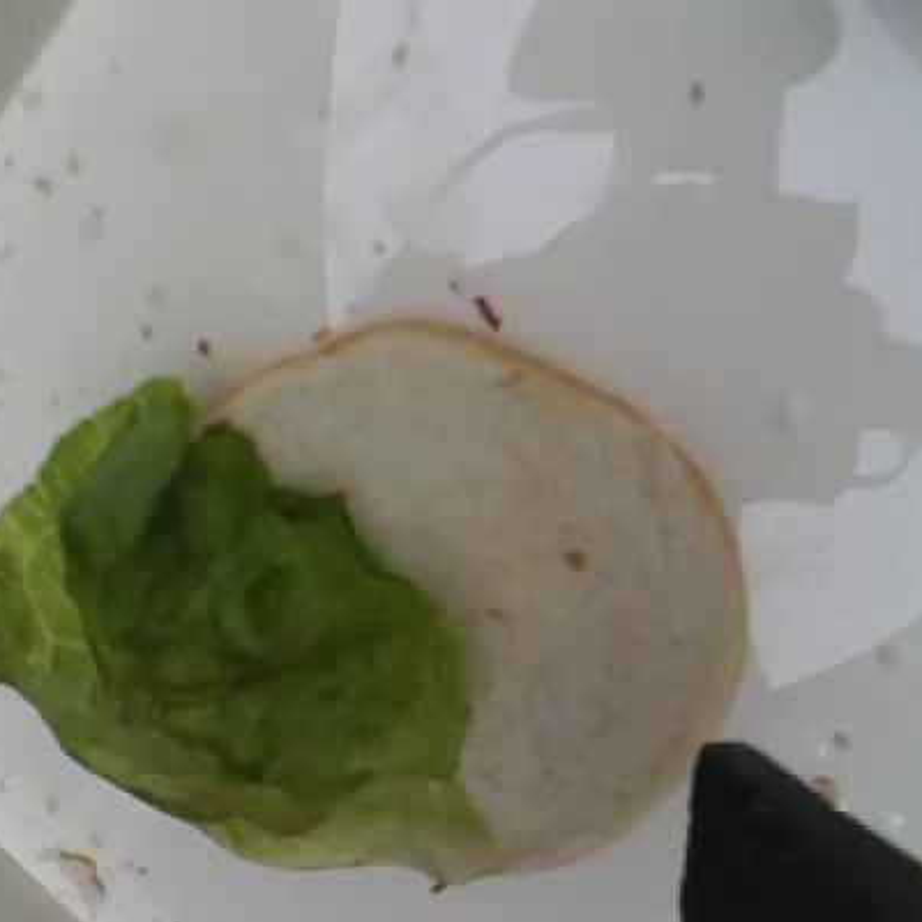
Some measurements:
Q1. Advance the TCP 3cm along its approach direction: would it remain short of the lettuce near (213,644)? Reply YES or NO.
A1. YES

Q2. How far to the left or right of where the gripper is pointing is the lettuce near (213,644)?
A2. That's 0.015m to the left.

